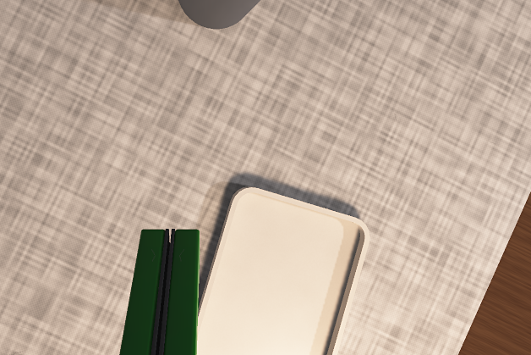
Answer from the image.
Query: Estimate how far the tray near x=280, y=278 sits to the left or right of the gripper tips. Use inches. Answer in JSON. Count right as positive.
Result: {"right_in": 2.1}
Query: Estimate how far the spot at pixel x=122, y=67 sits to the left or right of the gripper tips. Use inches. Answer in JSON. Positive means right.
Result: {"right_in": -1.9}
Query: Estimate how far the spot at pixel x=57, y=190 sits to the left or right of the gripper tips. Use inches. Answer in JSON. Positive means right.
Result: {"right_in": -3.5}
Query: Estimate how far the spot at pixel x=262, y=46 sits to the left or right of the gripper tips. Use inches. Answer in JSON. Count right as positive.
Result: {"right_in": 1.7}
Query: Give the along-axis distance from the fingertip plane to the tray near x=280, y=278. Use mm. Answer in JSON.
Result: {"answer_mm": 118}
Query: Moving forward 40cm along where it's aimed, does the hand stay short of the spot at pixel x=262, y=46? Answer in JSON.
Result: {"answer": false}
